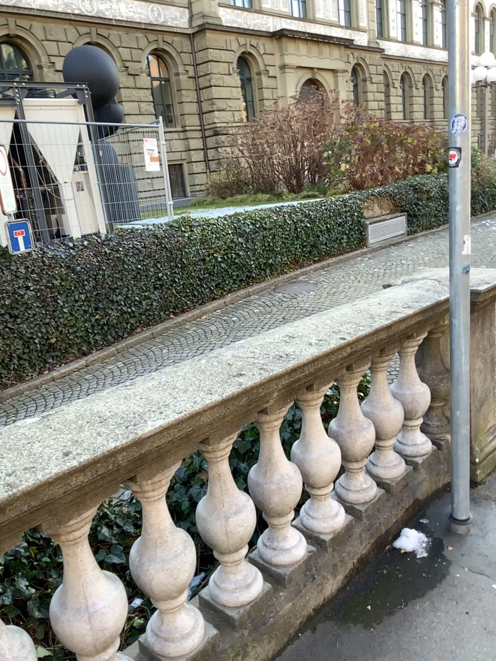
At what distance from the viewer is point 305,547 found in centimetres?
201

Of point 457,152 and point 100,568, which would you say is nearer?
point 457,152

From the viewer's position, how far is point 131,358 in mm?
1821

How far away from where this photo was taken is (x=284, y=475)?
1923mm

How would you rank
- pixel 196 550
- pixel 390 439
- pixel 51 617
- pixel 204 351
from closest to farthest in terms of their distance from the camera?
pixel 51 617
pixel 204 351
pixel 196 550
pixel 390 439

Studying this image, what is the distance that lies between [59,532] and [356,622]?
1.26m

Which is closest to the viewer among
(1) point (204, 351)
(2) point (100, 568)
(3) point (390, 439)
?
(1) point (204, 351)

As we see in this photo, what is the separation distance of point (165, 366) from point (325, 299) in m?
1.00

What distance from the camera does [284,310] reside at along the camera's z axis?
90.8 inches

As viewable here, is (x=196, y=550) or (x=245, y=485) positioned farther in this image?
(x=245, y=485)

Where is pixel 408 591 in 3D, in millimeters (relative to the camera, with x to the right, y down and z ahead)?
(634, 1054, 2146)

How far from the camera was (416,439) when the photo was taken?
8.56 feet

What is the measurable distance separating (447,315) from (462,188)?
548mm

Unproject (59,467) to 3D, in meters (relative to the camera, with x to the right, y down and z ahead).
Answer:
(-0.39, 0.30, 1.15)

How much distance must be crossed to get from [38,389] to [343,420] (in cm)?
122

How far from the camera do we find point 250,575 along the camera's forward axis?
6.08 ft

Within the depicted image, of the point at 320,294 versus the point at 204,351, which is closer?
the point at 204,351

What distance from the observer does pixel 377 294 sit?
247cm

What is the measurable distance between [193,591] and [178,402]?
0.81 m

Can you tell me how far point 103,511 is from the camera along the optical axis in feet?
8.23

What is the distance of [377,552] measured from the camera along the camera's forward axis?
236 centimetres

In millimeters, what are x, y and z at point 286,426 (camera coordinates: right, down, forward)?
(191, 491, 2607)

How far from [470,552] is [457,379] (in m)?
0.76
